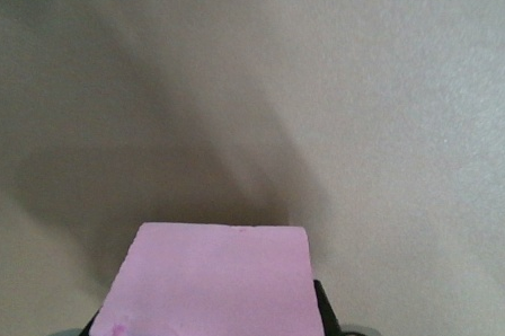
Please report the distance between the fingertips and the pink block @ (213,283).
~3.2 cm

